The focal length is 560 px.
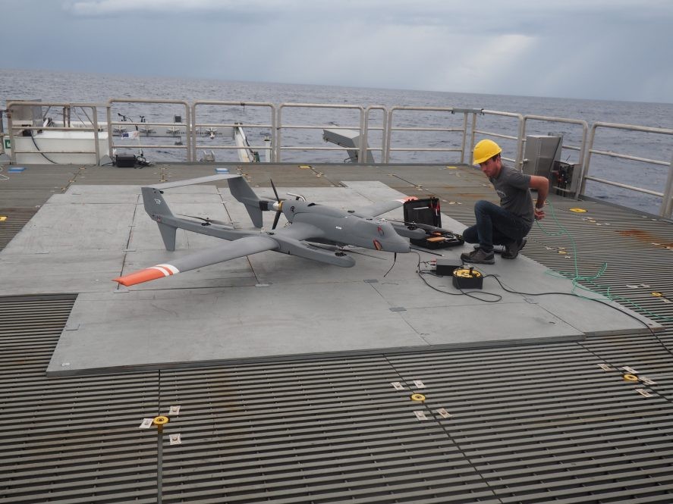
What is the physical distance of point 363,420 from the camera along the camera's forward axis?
3.83 m

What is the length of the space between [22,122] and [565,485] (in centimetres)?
1688

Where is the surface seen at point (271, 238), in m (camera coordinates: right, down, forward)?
(-0.74, -0.15, 6.40)

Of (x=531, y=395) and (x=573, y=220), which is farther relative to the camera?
(x=573, y=220)

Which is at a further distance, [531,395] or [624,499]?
[531,395]

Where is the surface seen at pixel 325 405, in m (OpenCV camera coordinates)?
(-0.08, 1.09, 4.00)

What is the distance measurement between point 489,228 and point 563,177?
18.3 feet

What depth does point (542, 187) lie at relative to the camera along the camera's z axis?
6742mm

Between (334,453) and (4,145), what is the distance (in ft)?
47.6

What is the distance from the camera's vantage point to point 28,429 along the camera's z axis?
3635mm

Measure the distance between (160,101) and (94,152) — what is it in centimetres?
211

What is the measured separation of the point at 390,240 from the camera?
6277 mm

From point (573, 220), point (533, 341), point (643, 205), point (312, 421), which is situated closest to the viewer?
point (312, 421)

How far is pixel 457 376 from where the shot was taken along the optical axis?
174 inches

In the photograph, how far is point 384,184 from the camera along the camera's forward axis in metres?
12.3

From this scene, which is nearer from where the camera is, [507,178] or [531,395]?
[531,395]

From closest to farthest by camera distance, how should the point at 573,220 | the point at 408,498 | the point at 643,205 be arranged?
the point at 408,498, the point at 573,220, the point at 643,205

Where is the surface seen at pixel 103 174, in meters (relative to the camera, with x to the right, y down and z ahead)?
(-5.07, -1.69, 12.29)

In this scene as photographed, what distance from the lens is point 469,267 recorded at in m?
6.71

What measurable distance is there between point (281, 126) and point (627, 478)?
1147cm

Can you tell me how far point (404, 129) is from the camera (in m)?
14.8

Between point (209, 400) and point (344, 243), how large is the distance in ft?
10.2

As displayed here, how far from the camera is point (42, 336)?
4809mm
